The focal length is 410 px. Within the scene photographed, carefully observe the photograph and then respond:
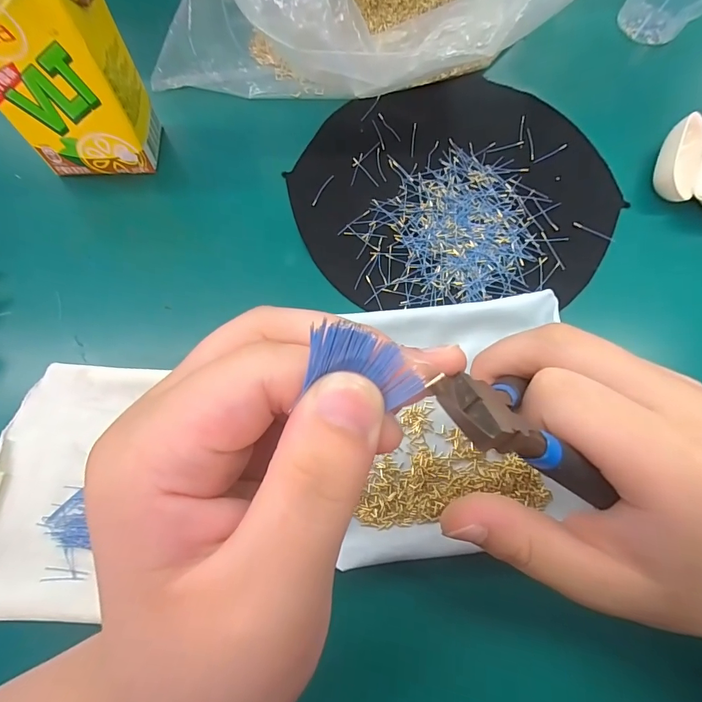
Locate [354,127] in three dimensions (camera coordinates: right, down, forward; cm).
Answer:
(0.1, -15.0, 26.9)

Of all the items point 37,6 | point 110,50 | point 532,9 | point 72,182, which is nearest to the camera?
point 37,6

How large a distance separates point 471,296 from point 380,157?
10.9 centimetres

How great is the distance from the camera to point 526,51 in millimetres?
362

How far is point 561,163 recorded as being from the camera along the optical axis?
27.0 centimetres

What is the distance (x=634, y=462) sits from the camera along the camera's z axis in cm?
11.5

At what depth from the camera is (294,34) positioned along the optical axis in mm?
202

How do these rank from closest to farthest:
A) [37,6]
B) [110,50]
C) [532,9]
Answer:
[37,6]
[110,50]
[532,9]

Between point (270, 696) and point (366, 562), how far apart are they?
12.0 cm

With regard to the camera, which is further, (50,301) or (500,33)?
(50,301)

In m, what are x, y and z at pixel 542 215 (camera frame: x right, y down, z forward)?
(0.116, -0.084, 0.258)

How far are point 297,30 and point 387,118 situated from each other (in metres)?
0.088

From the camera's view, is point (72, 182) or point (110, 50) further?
point (72, 182)

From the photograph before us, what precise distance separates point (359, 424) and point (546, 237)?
22.0cm

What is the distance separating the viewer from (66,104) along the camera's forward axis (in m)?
0.198

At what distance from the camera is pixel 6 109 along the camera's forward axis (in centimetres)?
19.8

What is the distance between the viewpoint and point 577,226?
25.6 centimetres

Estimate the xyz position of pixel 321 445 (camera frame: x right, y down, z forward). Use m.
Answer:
(-0.006, 0.018, 0.080)

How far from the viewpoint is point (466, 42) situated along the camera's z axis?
22.4 centimetres

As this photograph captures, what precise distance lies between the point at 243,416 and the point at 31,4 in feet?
0.656

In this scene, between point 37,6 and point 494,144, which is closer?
point 37,6

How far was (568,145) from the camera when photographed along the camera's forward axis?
0.274 m
